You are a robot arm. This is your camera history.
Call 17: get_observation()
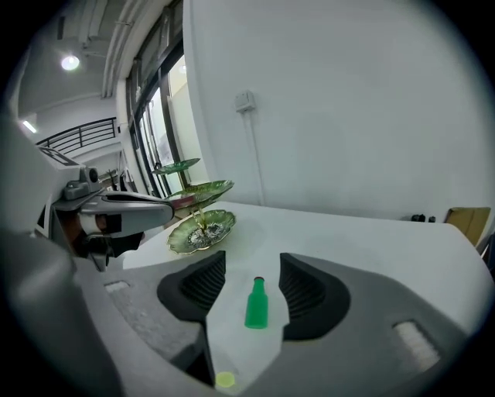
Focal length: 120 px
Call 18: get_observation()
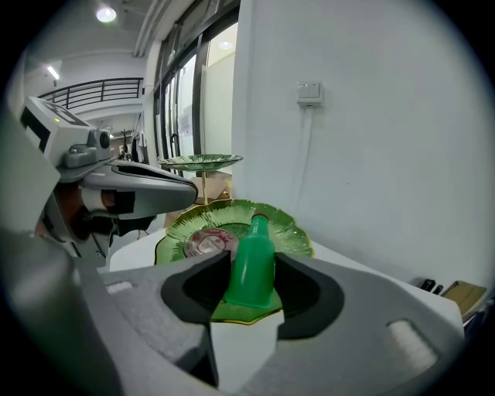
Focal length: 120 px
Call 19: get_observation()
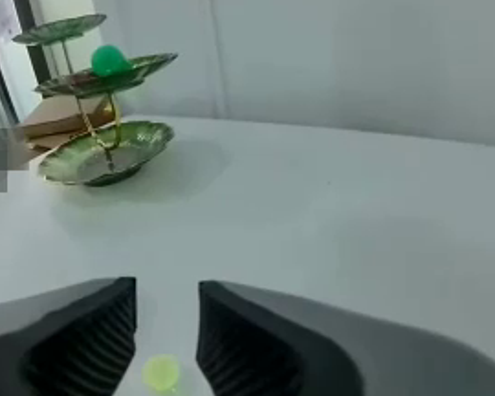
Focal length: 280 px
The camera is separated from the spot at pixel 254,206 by 35.2 cm.
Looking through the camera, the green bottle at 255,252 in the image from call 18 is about 10.1 cm away.
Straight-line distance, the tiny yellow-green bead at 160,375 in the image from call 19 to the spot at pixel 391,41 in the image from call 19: 62.3 cm.
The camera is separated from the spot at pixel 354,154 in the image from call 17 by 34.1 cm.
